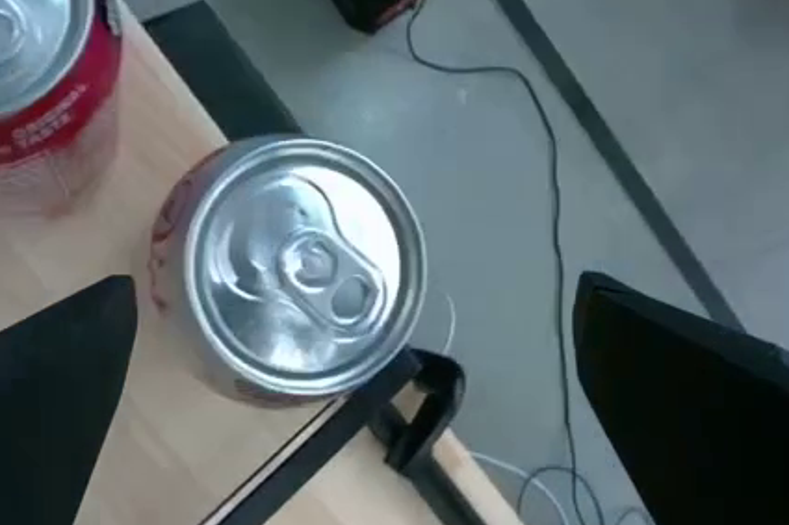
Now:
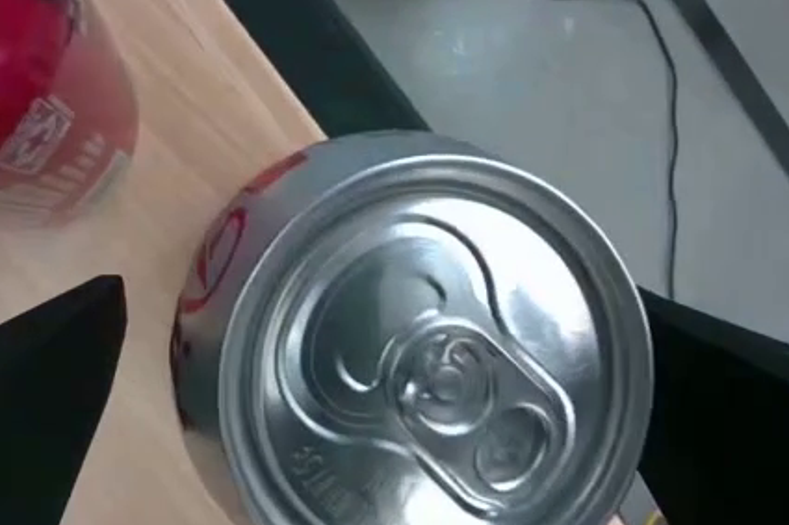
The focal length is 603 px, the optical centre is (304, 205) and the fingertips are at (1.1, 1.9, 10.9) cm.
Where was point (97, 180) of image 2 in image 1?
[93, 179]
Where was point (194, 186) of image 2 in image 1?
[151, 187]
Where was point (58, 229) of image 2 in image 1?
[50, 220]
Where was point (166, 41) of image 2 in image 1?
[141, 83]
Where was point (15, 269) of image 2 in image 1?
[15, 257]
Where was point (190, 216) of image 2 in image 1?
[147, 209]
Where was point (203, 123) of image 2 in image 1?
[168, 145]
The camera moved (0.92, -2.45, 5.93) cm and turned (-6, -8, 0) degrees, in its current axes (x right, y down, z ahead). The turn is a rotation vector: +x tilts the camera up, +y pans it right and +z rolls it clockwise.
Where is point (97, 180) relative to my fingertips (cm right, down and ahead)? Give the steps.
In image 1: (93, 179)
Lens distortion: small
Corrected for the turn = (93, 179) rotated by (6, 8, 0) degrees = (182, 117)
Parallax in x = 182 − 97 = 85 px
Pixels from centre = 182 − 304 = -122 px
Depth = (focal length × move right − pixels from centre × move ahead) ÷ parallax = (603 × 0.92 − (-122) × 5.93) ÷ 85 = (554.76 − (-723.46)) ÷ 85 = 1278.22 ÷ 85 = 15.0 cm
Right of the camera = (x − centre x) × depth ÷ focal length = (97 − 304) × 15.0 ÷ 603 = -5.1 cm
Down from the camera = (y − centre y) × depth ÷ focal length = (180 − 205) × 15.0 ÷ 603 = -0.6 cm
Offset = (right, down, depth) − fingertips = (-5.1, -0.6, 15.0) − (1.1, 1.9, 10.9) = (-6.2, -2.5, 4.1) cm
Between the fingers? no
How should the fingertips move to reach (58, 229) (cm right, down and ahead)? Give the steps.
In image 1: (50, 220)
Lens distortion: small
Corrected for the turn = (50, 220) rotated by (6, 8, 0) degrees = (144, 157)
Parallax in x = 144 − 58 = 86 px
Pixels from centre = 144 − 304 = -160 px
Depth = (focal length × move right − pixels from centre × move ahead) ÷ parallax = (603 × 0.92 − (-160) × 5.93) ÷ 86 = (554.76 − (-948.8)) ÷ 86 = 1503.56 ÷ 86 = 17.5 cm
Right of the camera = (x − centre x) × depth ÷ focal length = (58 − 304) × 17.5 ÷ 603 = -7.1 cm
Down from the camera = (y − centre y) × depth ÷ focal length = (229 − 205) × 17.5 ÷ 603 = 0.7 cm
Offset = (right, down, depth) − fingertips = (-7.1, 0.7, 17.5) − (1.1, 1.9, 10.9) = (-8.2, -1.2, 6.6) cm
Between the fingers? no
